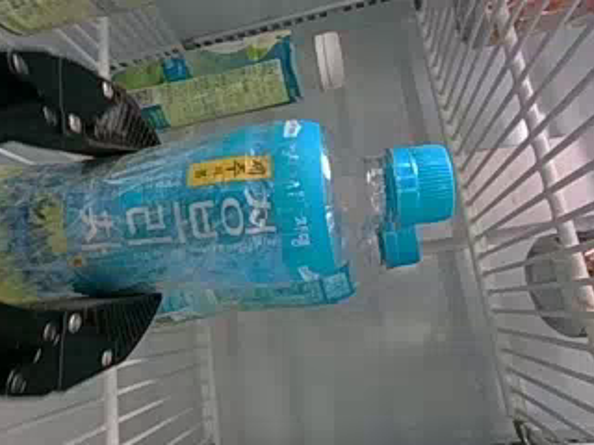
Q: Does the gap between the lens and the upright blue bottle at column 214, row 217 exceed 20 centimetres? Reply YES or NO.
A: NO.
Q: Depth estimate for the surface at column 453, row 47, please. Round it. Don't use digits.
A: Thirty-six centimetres.
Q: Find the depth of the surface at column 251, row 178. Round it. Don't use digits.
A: Thirteen centimetres.
